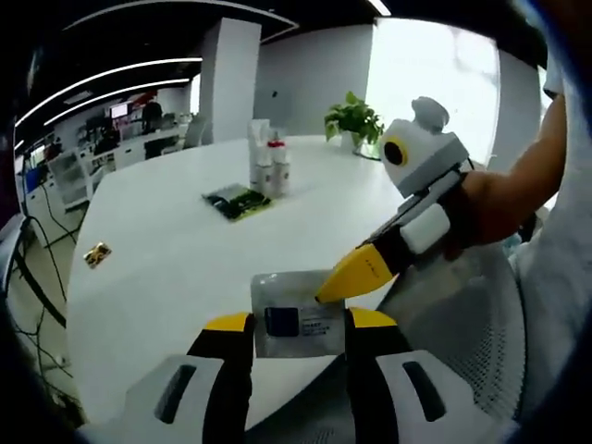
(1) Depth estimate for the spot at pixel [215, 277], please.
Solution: Maybe 25.4 centimetres.
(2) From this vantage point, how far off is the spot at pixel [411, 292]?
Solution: That's 24.5 centimetres.
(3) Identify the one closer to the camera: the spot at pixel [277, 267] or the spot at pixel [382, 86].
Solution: The nearer one is the spot at pixel [277, 267].
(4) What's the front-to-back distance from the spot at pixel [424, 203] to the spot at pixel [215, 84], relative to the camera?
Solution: Estimated 194.3 centimetres.
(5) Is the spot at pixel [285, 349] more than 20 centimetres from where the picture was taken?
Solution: no
